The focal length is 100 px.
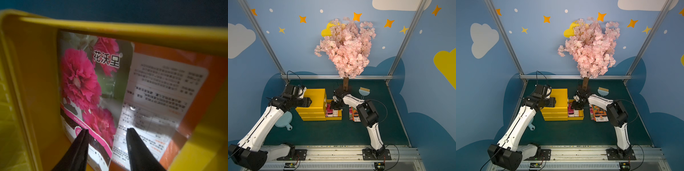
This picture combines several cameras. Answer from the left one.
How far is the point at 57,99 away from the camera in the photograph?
0.138 meters

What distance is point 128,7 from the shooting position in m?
0.086

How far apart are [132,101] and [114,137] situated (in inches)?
1.97

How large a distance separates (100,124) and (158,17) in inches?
4.57

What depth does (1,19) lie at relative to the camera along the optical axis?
42 mm

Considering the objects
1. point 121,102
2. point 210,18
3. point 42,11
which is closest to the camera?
point 210,18

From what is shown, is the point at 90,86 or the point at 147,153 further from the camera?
the point at 90,86

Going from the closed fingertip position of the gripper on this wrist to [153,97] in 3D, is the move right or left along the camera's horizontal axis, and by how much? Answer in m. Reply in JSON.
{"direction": "right", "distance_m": 0.039}

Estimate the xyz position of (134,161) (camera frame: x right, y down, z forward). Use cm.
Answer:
(1.5, 5.6, 8.0)

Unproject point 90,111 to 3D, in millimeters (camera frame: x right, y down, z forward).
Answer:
(-30, 31, 120)

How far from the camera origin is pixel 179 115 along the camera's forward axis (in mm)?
86

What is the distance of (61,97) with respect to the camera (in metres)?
0.138

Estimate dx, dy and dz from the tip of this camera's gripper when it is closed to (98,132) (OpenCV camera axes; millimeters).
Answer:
(-16, 8, 27)

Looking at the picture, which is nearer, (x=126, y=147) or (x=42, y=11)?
(x=126, y=147)

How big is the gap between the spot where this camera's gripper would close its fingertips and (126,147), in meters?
0.030

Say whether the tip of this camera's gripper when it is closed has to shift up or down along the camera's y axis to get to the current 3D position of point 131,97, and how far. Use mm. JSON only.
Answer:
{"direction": "up", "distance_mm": 37}

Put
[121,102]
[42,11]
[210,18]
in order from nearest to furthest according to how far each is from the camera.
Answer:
1. [210,18]
2. [121,102]
3. [42,11]

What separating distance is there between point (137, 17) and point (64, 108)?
0.477 ft

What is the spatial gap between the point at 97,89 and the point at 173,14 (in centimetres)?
8.9

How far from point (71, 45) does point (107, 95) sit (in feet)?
0.219

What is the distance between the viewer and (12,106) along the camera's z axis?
0.182 feet

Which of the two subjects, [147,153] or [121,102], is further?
[121,102]

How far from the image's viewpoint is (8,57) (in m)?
0.048

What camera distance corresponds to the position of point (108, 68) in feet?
0.310

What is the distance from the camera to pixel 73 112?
0.135 metres

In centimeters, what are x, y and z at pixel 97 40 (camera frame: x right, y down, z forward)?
(-1.7, -4.0, 9.0)

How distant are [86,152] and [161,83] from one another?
0.091 metres
